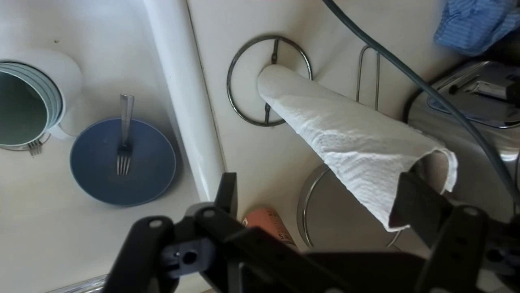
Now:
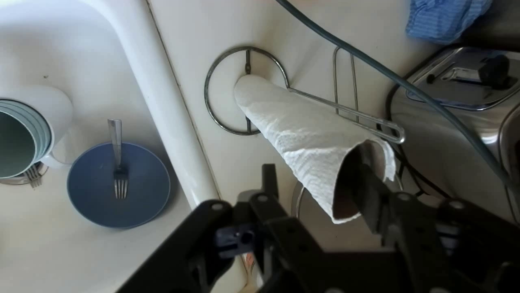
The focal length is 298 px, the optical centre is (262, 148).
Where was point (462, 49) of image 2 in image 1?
[488, 62]
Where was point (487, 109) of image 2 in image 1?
[510, 127]
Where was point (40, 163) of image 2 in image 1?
[45, 132]
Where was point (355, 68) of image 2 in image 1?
[380, 69]
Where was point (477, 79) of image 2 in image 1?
[503, 95]
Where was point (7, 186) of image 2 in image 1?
[6, 151]
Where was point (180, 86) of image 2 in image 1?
[204, 68]
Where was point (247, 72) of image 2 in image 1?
[272, 62]
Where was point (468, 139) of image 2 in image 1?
[487, 154]
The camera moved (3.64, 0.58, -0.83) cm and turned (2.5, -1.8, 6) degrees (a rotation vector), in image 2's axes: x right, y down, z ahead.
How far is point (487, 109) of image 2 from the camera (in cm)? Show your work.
Match in image 1: (510, 127)
Lens distortion: small
Corrected for the turn = (510, 127) rotated by (-2.5, 1.8, -6) degrees = (522, 113)
Parallax in x = 522 − 487 = 35 px
Pixels from centre = 522 − 262 = 260 px
Depth = (focal length × move right − pixels from centre × move ahead) / parallax = (298 × 3.64 − 260 × (-0.83)) / 35 = (1084.72 − (-215.8)) / 35 = 1300.52 / 35 = 37.2 cm
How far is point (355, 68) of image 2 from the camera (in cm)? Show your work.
Match in image 1: (380, 69)
Lens distortion: small
Corrected for the turn = (380, 69) rotated by (-2.5, 1.8, -6) degrees = (381, 70)
Parallax in x = 381 − 355 = 26 px
Pixels from centre = 381 − 262 = 119 px
Depth = (focal length × move right − pixels from centre × move ahead) / parallax = (298 × 3.64 − 119 × (-0.83)) / 26 = (1084.72 − (-98.77)) / 26 = 1183.49 / 26 = 45.5 cm
